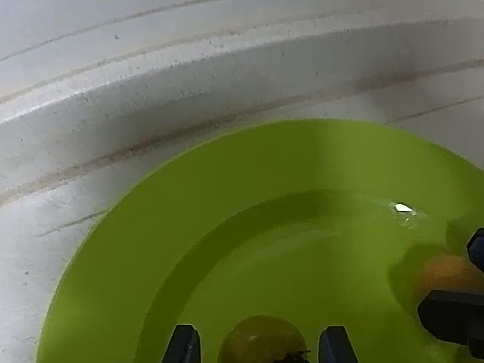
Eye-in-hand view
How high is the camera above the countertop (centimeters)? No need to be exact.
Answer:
16 cm
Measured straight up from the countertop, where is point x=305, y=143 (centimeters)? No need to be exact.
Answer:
2 cm
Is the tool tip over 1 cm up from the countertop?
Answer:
yes
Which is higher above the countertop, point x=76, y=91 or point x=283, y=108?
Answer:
point x=76, y=91
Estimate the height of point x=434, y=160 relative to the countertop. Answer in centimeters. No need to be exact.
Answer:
2 cm
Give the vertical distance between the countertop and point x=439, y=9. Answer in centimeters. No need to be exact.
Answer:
5 cm
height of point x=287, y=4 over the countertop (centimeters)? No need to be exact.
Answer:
5 cm
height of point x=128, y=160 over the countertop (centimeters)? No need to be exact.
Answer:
0 cm
